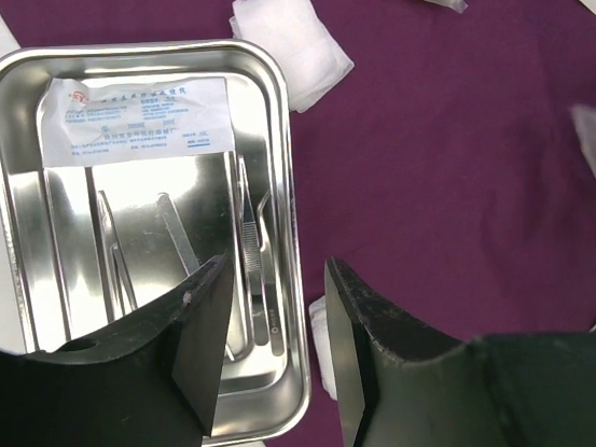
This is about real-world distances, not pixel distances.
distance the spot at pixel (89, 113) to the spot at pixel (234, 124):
3.4 inches.
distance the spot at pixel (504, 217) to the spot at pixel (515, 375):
12.6 inches.
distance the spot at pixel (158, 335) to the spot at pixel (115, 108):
8.3 inches.
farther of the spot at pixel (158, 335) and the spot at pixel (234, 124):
The spot at pixel (234, 124).
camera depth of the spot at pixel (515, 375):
1.3 inches.
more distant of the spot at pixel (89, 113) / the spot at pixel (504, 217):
The spot at pixel (504, 217).
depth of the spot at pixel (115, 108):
9.9 inches.
